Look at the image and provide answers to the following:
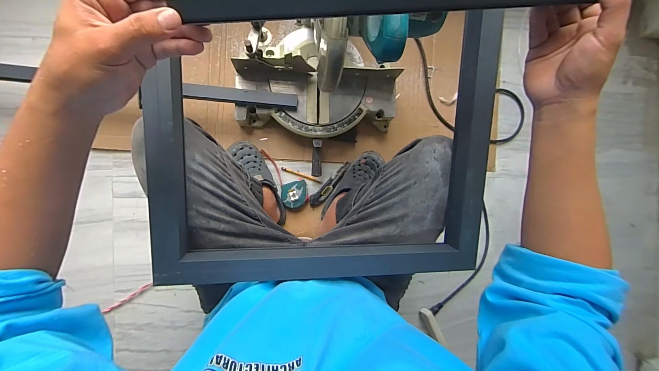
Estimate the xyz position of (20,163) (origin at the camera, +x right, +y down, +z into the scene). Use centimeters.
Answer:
(-25.0, -1.8, 22.5)

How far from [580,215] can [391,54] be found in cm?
30.3

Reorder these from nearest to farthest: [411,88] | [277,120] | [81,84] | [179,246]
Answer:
1. [81,84]
2. [179,246]
3. [277,120]
4. [411,88]

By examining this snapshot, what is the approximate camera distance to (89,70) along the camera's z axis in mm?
214

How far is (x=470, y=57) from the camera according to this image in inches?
16.61

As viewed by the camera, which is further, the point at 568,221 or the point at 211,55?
the point at 211,55

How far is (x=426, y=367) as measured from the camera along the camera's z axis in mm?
272

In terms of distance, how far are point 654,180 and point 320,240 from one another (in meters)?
1.26

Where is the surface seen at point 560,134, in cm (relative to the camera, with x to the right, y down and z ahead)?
(26.4, -5.9, 31.9)

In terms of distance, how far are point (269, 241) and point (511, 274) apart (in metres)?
0.38

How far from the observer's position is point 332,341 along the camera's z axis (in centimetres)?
30.4

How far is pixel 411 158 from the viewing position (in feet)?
1.63

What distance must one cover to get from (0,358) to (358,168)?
72.6cm

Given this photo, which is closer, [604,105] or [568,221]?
[568,221]

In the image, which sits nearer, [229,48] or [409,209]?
[409,209]

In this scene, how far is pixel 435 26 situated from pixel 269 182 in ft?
1.73

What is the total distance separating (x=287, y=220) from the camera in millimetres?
863

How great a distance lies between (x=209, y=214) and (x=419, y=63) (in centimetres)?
79.1

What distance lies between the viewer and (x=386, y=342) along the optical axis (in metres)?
0.33

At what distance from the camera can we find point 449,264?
0.47 metres

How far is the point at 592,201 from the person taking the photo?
307 mm

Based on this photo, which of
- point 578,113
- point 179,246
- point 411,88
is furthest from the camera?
point 411,88

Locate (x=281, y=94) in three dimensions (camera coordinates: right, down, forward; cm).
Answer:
(-13.3, -25.1, 77.0)
